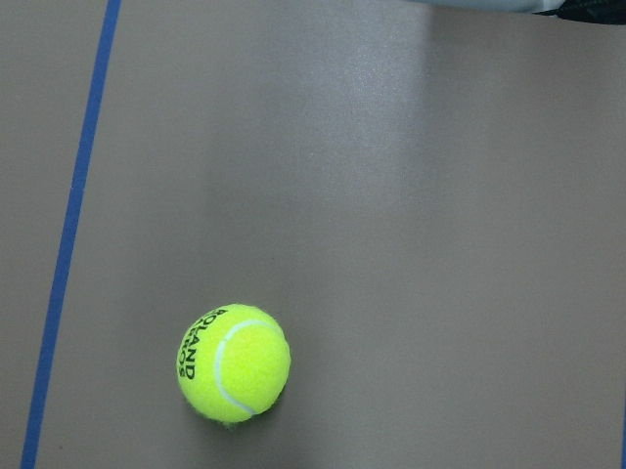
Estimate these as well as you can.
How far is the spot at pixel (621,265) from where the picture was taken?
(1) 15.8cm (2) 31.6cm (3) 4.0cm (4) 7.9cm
(2)
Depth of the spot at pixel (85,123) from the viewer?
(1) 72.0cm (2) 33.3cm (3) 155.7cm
(2)
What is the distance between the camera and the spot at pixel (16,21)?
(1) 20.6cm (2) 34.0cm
(2)
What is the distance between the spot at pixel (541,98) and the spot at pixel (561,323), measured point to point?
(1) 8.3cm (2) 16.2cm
(2)
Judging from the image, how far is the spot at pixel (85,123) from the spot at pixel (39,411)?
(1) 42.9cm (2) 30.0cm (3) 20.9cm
(3)
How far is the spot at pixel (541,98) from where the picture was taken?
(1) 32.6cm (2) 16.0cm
(1)
